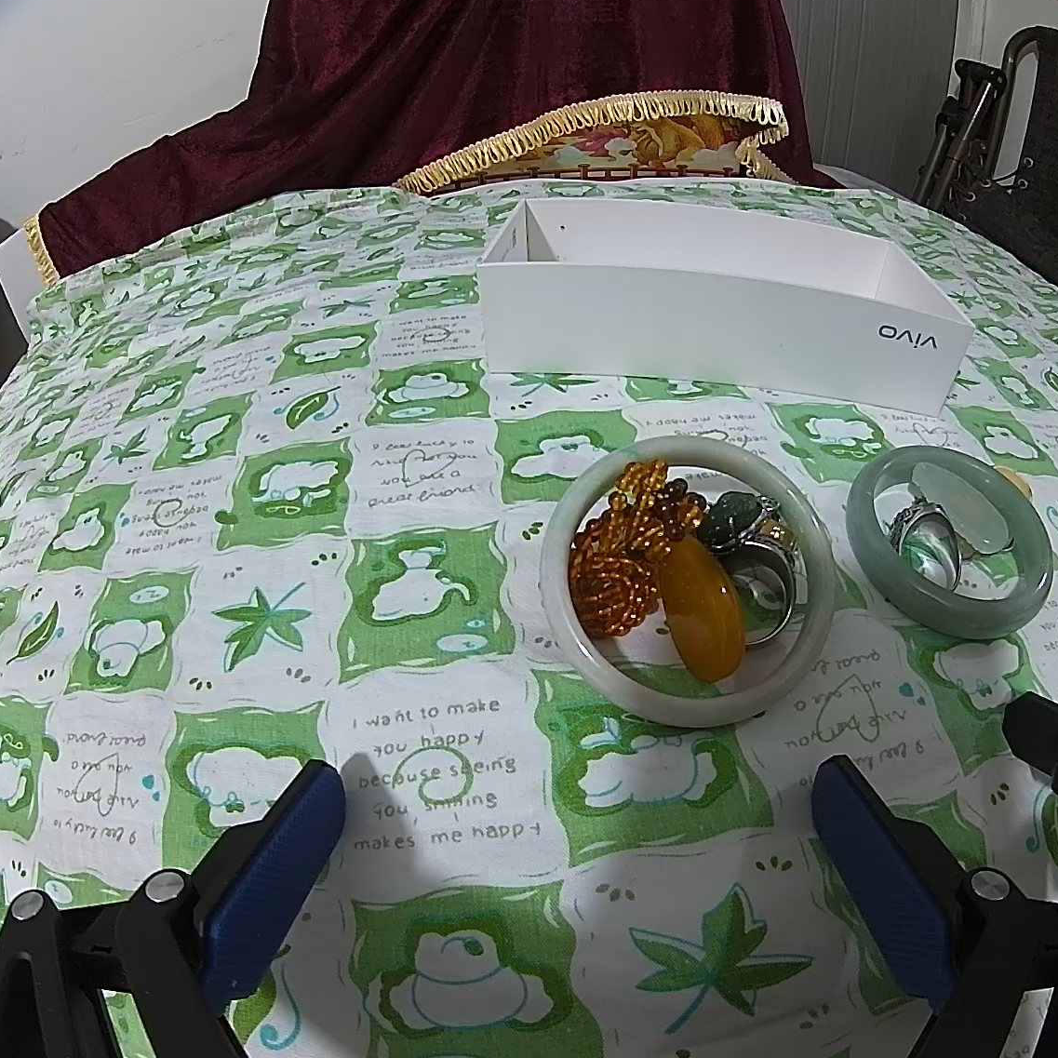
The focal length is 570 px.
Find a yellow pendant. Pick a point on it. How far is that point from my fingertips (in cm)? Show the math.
Where the fingertips would meet: pixel (578, 752), depth ≈ 13.1 cm
Yellow pendant: pixel (704, 615), depth ≈ 11.6 cm
Ahead = object depth − fingertip depth = 11.6 − 13.1 = -1.5 cm
Right of the fingertips ≈ 2.6 cm
Down from the fingertips ≈ -3.2 cm
Distance = √(ahead² + right² + down²) = √((-1.5)² + 2.6² + (-3.2)²) = 4.4 cm
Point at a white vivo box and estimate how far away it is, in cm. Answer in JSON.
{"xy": [585, 284], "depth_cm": 17.1}
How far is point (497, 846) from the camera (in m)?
0.10
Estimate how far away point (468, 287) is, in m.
0.25
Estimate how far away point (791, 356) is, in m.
0.19
